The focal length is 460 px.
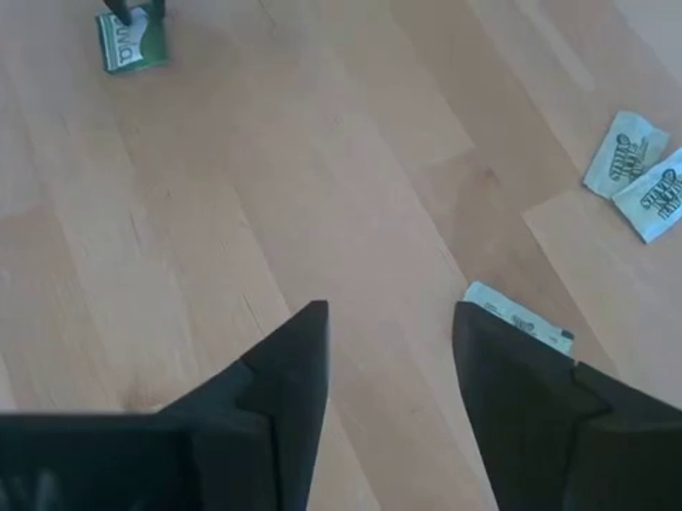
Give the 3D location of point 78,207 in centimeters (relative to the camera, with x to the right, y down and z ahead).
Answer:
(-14.7, -2.7, 25.9)

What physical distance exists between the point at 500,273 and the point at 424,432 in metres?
0.094

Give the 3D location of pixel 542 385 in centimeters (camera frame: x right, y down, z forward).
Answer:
(2.9, 1.9, 6.7)

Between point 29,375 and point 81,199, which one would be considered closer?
point 29,375

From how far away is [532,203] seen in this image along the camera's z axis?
10.54 inches

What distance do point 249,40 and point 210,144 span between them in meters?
0.077

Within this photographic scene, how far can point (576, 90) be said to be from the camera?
29.1 centimetres

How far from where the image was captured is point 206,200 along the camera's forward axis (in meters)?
0.263

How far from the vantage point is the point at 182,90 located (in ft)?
0.927

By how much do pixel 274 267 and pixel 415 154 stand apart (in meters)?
0.106

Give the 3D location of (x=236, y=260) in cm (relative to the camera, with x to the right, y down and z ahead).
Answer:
(-5.7, 0.3, 25.3)

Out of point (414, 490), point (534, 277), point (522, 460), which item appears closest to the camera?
point (522, 460)

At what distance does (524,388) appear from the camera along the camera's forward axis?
7.2 cm

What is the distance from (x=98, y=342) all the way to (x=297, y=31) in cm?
22.1

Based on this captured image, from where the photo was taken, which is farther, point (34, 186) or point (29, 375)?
point (34, 186)

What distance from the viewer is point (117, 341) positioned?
238 mm

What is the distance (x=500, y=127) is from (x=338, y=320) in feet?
0.504

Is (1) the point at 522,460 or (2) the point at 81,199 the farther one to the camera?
(2) the point at 81,199

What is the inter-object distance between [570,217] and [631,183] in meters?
0.042

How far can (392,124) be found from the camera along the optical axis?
0.280 metres

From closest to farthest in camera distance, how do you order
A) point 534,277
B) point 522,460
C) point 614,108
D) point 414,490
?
point 522,460 < point 414,490 < point 534,277 < point 614,108

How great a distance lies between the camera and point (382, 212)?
26.4cm

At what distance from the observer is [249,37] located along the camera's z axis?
0.295 meters
